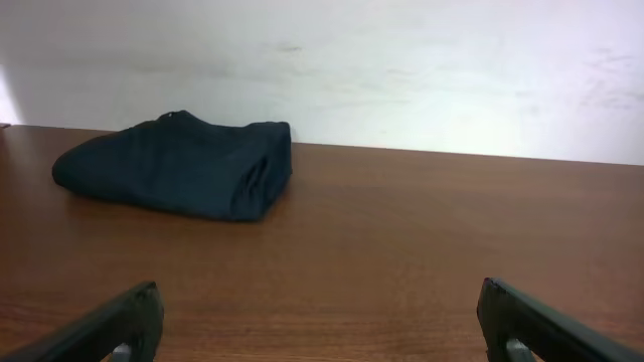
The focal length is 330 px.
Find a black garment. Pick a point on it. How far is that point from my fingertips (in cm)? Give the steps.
Where the fingertips would meet: pixel (320, 297), depth ≈ 9.5 cm
Black garment: pixel (182, 165), depth ≈ 42.3 cm
Forward = object depth - fingertip depth = 42.3 - 9.5 = 32.8 cm
Right of the fingertips ≈ -18.2 cm
Down from the fingertips ≈ -5.5 cm
Distance = sqrt(forward^2 + right^2 + down^2) = sqrt(32.8^2 + (-18.2)^2 + (-5.5)^2) = 37.9 cm
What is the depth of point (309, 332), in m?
0.277
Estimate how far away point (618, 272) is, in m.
0.372
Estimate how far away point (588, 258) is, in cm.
38.8
